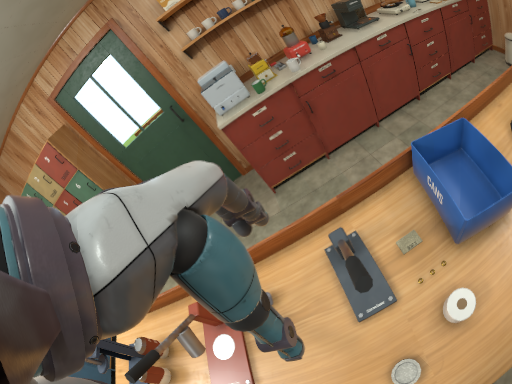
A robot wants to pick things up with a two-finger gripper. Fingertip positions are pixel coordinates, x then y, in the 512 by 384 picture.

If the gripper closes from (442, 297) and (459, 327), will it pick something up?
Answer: Yes

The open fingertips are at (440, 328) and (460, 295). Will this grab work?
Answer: No

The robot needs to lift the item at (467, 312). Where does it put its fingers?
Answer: [[449, 290], [466, 323]]

